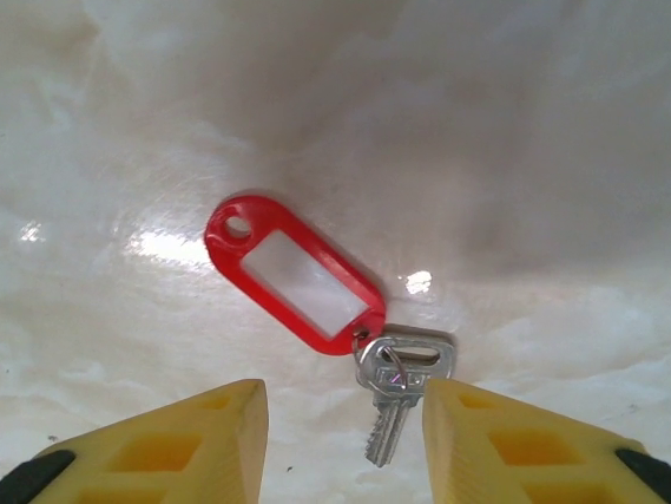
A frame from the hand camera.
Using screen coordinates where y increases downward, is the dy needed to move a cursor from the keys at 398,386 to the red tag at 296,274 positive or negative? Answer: negative
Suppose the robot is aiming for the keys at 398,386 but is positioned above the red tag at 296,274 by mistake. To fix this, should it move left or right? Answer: right
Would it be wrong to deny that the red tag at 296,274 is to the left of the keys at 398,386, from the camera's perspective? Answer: yes
